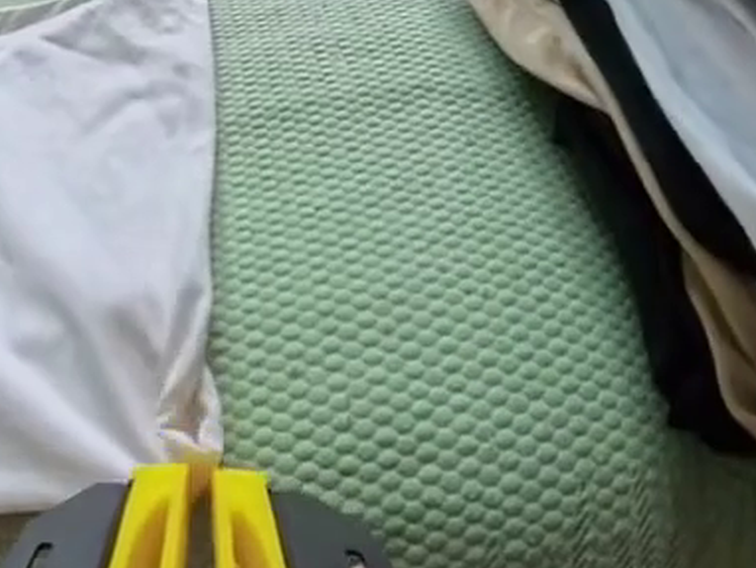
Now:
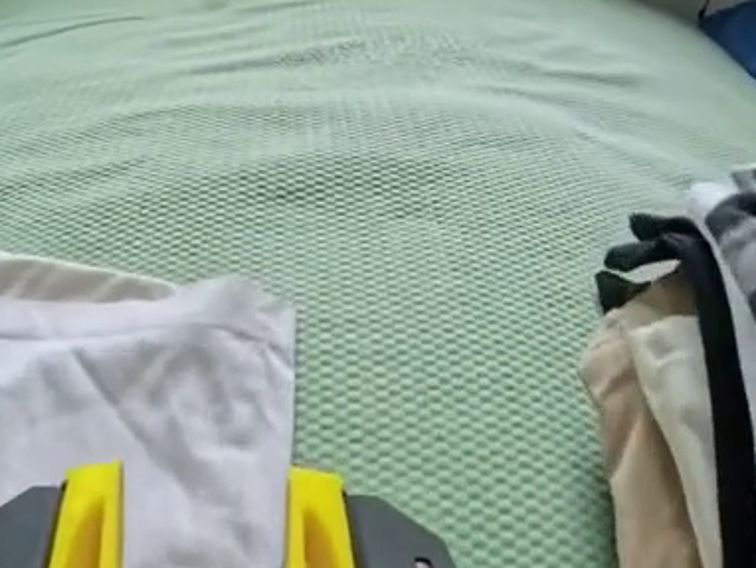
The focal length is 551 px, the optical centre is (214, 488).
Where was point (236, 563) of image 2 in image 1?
[181, 93]
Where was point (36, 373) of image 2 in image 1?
[13, 55]
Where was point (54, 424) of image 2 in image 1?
[29, 77]
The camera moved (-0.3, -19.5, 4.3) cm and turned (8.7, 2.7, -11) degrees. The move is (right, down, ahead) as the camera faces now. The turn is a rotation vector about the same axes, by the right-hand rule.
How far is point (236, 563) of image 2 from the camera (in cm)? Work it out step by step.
In image 1: (181, 93)
Lens distortion: too large to triangulate
Depth by eye ≈ 22.6 cm
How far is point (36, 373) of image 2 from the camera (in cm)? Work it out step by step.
In image 1: (13, 55)
Lens distortion: too large to triangulate
Depth by eye ≈ 27.6 cm
